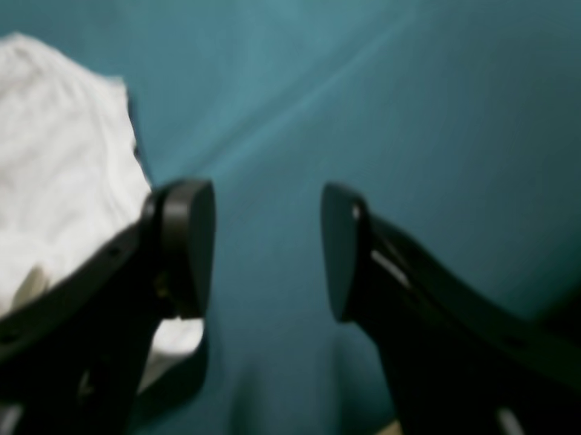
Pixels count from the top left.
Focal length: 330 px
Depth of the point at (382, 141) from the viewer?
Roughly 191 mm from the viewpoint.
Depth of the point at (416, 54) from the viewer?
Roughly 205 mm from the viewpoint.
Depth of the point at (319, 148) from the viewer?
Roughly 199 mm from the viewpoint.
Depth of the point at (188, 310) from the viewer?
Roughly 88 mm from the viewpoint.
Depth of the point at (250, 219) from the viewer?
Roughly 194 mm from the viewpoint.
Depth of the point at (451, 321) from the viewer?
Roughly 60 mm from the viewpoint.
